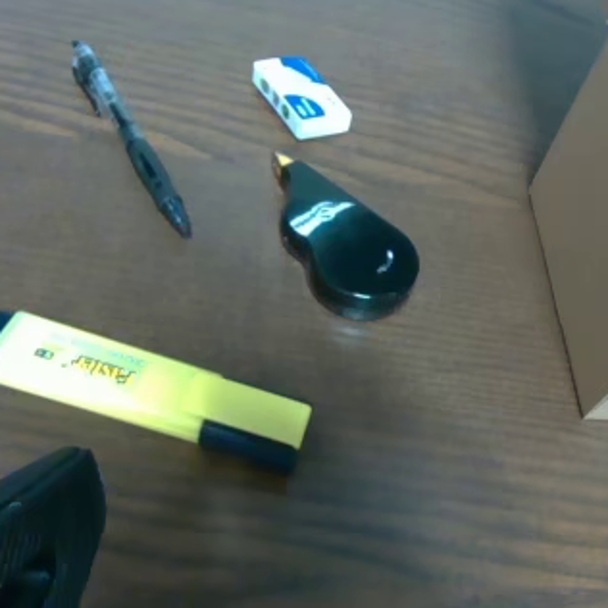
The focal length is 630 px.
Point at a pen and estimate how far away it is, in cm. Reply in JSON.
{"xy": [91, 74], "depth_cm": 30.7}
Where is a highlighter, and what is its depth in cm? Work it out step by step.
Pixel: (29, 353)
Edges: (125, 420), (147, 352)
Size in pixels = sqrt((147 - 125)^2 + (420 - 352)^2) = 71 px
Actual size: about 2.3 cm
Depth = focal length * actual size / size in pixels = 630 * 2.3 / 71 = 20.4 cm
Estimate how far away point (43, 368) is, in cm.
20.5
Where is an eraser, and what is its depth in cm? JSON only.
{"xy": [308, 106], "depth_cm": 31.5}
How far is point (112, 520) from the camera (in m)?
0.19
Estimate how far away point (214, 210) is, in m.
0.28
